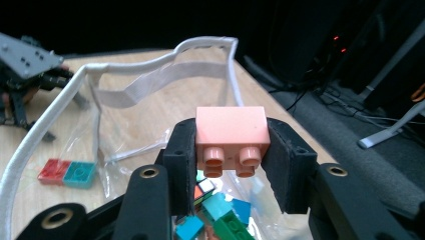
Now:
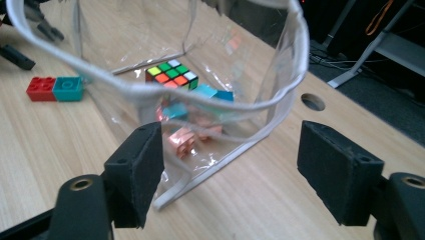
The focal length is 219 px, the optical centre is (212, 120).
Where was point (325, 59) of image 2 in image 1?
[361, 112]
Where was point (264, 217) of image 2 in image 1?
out of view
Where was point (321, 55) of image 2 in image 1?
[357, 107]
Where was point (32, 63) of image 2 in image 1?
[54, 138]
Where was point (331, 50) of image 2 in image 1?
[369, 103]
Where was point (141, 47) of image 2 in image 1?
[165, 120]
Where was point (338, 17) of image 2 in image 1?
[380, 70]
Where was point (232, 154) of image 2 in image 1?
out of view
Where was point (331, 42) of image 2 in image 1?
[370, 95]
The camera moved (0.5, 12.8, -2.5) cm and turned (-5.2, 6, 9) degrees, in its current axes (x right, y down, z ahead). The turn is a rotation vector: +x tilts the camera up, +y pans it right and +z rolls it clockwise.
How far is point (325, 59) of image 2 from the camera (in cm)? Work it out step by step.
In image 1: (361, 112)
Lens distortion: small
Corrected for the turn = (361, 112) rotated by (5.2, -6, -9) degrees = (327, 73)
Parallax in y = 73 − 59 = 14 px
Pixels from centre = 73 − 120 = -47 px
Depth = (focal length × move down − pixels from centre × move ahead) / parallax = (219 × 12.8 − (-47) × (-2.5)) / 14 = (2803.2 − 117.5) / 14 = 2685.7 / 14 = 191.8 cm
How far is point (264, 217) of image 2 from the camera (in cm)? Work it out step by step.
In image 1: out of view, so can't triangulate
Estimated depth ≈ 26.1 cm
